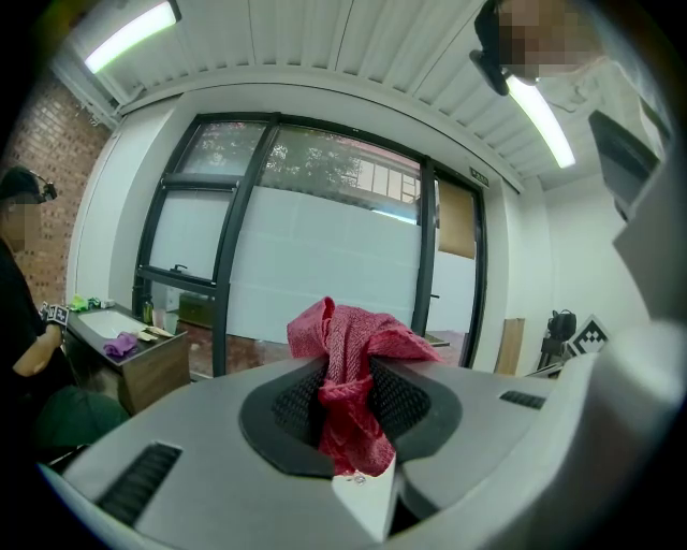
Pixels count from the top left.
<question>Compare the spot at (x=352, y=203) with the cloth @ (x=349, y=361): which one is closer to the camera?
(A) the cloth @ (x=349, y=361)
(B) the spot at (x=352, y=203)</question>
<answer>A</answer>
<question>How far away does the spot at (x=482, y=344) sit from the point where this was shot?
(A) 2.6 ft
(B) 9.0 ft
(C) 4.9 ft</question>
<answer>C</answer>
<question>Need depth of the spot at (x=269, y=228) from the camera.
(A) 8.0 ft
(B) 3.8 ft
(C) 16.7 ft</question>
<answer>B</answer>
<question>Compute the depth of the spot at (x=420, y=171) in camera coordinates.
(A) 5.0 ft
(B) 8.9 ft</question>
<answer>A</answer>
